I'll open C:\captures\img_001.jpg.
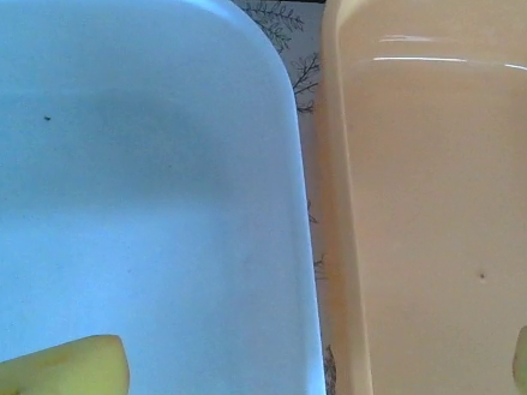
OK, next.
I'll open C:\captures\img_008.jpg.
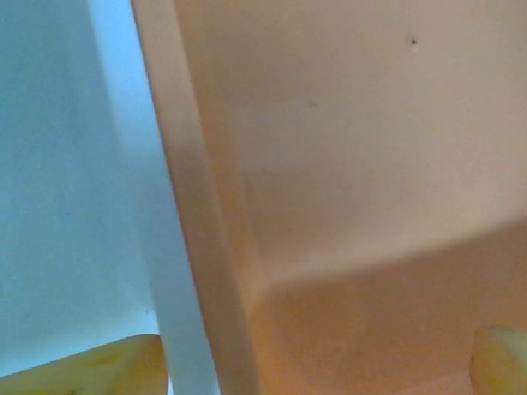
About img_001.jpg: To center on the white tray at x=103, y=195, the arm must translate left.
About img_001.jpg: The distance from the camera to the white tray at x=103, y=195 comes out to 18.4 cm.
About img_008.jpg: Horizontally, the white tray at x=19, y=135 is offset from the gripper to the left.
